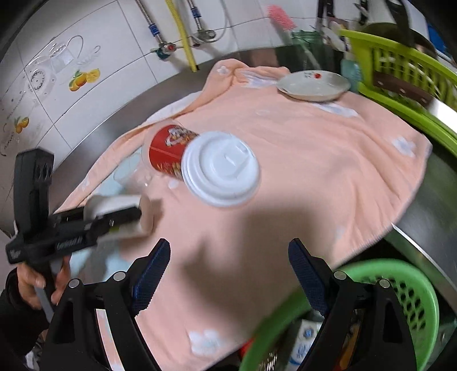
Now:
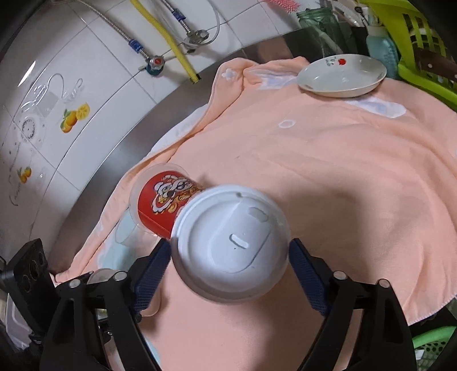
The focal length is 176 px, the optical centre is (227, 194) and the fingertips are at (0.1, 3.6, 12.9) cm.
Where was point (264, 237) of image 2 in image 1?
[245, 160]
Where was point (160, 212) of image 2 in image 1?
[173, 145]
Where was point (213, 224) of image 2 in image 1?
[215, 148]
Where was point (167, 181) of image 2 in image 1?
[178, 129]
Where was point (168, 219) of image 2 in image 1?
[180, 148]
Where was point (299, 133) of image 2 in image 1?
[271, 118]
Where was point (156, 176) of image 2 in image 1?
[168, 126]
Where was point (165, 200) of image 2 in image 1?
[178, 137]
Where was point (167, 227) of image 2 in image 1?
[179, 154]
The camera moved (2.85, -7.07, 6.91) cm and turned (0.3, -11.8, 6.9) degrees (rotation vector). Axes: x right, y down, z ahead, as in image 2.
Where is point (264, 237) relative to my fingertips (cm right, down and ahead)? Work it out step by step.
Match in image 1: (245, 160)
Lens distortion: small
With the camera's turn undone = (245, 160) rotated by (-0.3, 11.8, -6.9) degrees = (278, 155)
Shift in y = 155 - 237 = -82 px
Pixels from centre = 155 - 194 = -39 px
Depth = (focal length * move down - pixels from centre * move ahead) / shift = (176 * (-7.07) - (-39) * 6.91) / (-82) = (-1244.32 - (-269.49)) / (-82) = -974.83 / (-82) = 11.9 cm
Right of the camera ≈ 2.6 cm
Down from the camera ≈ 3.0 cm
From the fingertips = (right, down, depth) - fingertips = (2.6, 3.0, 11.9) - (0.1, 3.6, 12.9) = (2.5, -0.6, -1.0) cm
If I closed now, would that point be between the fingertips? maybe
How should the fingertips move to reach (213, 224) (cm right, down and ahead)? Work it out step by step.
Match in image 1: (215, 148)
Lens distortion: small
With the camera's turn undone = (215, 148) rotated by (-0.3, 11.8, -6.9) degrees = (246, 148)
Shift in y = 148 - 224 = -76 px
Pixels from centre = 148 - 194 = -46 px
Depth = (focal length * move down - pixels from centre * move ahead) / shift = (176 * (-7.07) - (-46) * 6.91) / (-76) = (-1244.32 - (-317.86)) / (-76) = -926.46 / (-76) = 12.2 cm
Right of the camera = (x - centre x) * depth / focal length = (213 - 227) * 12.2 / 176 = -1.0 cm
Down from the camera = (y - centre y) * depth / focal length = (224 - 194) * 12.2 / 176 = 2.1 cm
From the fingertips = (right, down, depth) - fingertips = (-1.0, 2.1, 12.2) - (0.1, 3.6, 12.9) = (-1.1, -1.5, -0.7) cm
If I closed now, would that point be between the fingertips? maybe
